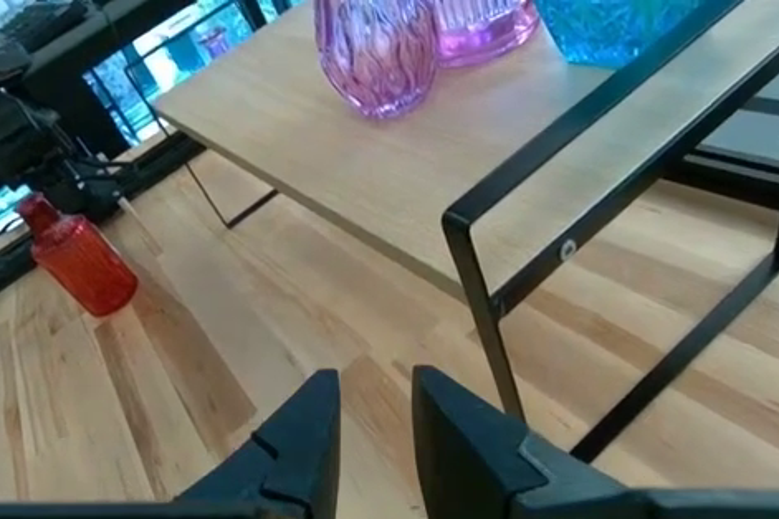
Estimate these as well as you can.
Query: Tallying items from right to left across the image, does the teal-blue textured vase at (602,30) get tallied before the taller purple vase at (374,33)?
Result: yes
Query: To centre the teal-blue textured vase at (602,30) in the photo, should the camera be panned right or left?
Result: right
